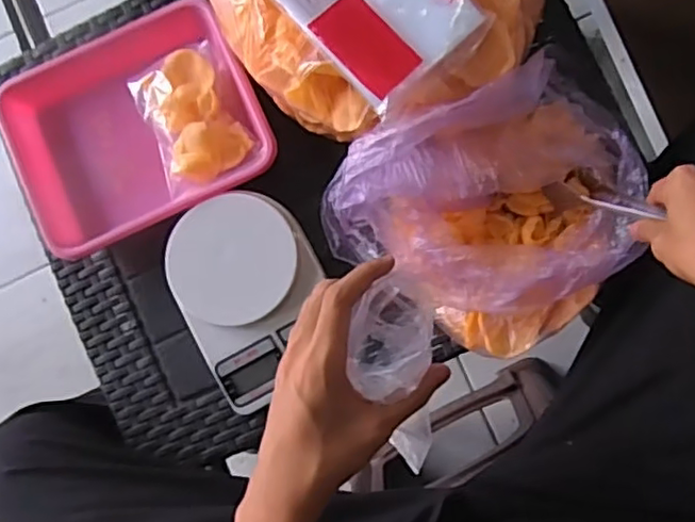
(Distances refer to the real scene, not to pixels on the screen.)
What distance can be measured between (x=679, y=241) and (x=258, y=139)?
1.218ft

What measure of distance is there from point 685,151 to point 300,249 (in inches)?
14.36

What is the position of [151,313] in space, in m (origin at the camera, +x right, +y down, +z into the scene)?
(-0.177, 0.049, 0.617)

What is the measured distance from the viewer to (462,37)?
1.563ft

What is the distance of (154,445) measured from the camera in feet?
2.024

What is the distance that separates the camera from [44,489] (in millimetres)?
535

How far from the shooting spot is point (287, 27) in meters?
0.510

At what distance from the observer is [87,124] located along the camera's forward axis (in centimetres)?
64.2

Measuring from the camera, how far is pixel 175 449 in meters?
0.610

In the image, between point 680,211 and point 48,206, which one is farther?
point 48,206

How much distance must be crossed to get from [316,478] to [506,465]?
0.178 metres

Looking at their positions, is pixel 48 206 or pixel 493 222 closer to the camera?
pixel 493 222

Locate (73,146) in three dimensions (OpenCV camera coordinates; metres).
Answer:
(-0.255, -0.108, 0.643)

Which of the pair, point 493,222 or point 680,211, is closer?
point 680,211

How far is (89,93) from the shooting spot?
64.0 centimetres

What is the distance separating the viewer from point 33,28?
117.0cm

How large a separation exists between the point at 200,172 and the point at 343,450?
0.329 metres

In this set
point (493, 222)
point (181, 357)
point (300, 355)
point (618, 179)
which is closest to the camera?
point (300, 355)

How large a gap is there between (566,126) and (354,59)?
0.184 metres

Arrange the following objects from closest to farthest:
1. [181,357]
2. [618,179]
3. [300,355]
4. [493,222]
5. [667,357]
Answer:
[300,355] → [667,357] → [618,179] → [493,222] → [181,357]

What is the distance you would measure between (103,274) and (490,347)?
37.5cm

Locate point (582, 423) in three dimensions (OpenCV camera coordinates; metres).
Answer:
(0.175, 0.120, 0.466)

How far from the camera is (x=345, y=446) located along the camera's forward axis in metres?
0.367
